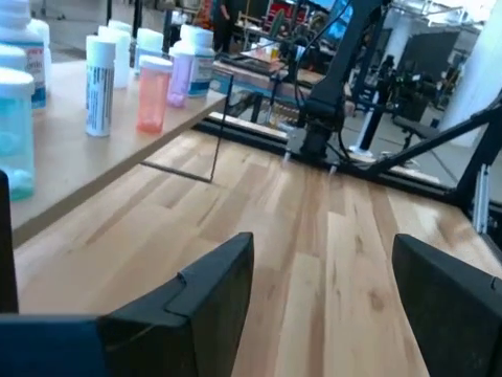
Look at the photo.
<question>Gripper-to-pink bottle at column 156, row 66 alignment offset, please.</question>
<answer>Left: 12.7 centimetres and up: 5.7 centimetres</answer>
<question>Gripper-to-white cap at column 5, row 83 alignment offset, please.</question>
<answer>Left: 13.9 centimetres and up: 5.0 centimetres</answer>
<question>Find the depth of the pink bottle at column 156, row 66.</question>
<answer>27.3 centimetres</answer>
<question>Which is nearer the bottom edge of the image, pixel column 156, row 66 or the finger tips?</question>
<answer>The finger tips</answer>
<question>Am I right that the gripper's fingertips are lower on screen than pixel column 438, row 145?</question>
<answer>Yes</answer>
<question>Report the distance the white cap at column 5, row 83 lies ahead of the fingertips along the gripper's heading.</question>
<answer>5.7 centimetres</answer>
